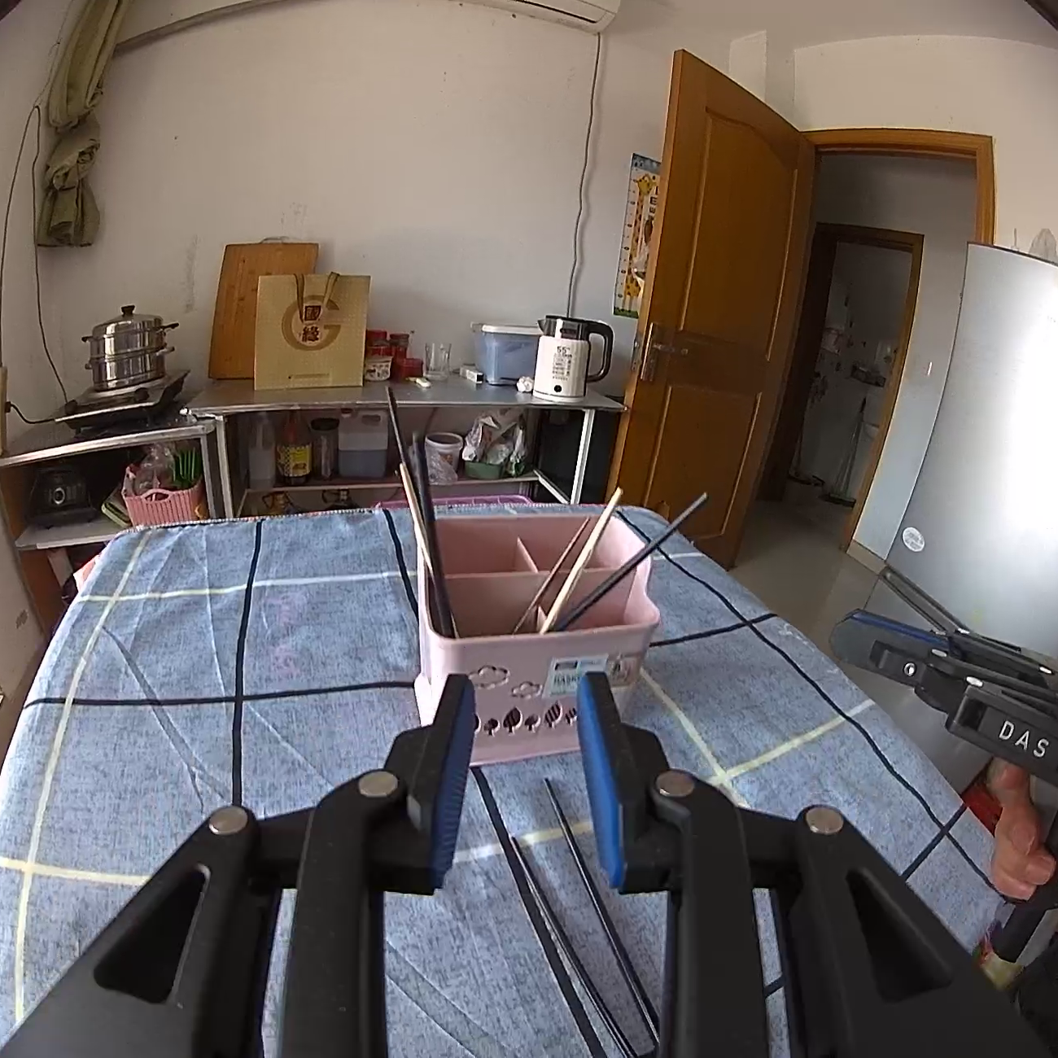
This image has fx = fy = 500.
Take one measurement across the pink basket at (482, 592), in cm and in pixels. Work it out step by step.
True size ≈ 17.1 cm
Opposite edges: (535, 515), (538, 754)
Size in pixels = √((538 − 535)² + (754 − 515)²) = 239 px
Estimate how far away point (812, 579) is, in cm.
224.3
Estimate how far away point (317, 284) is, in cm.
109.6
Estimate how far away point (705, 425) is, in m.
1.633
